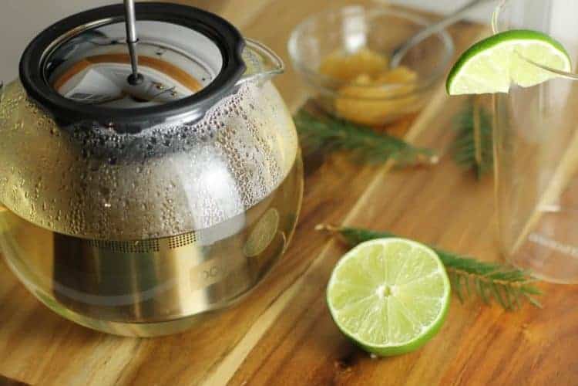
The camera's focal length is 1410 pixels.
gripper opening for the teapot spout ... 2.1 cm
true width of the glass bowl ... 9.6 cm
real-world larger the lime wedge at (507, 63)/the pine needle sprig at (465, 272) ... the pine needle sprig
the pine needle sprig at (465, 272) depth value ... 69.5 cm
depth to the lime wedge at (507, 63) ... 64.6 cm
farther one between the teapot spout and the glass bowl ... the glass bowl
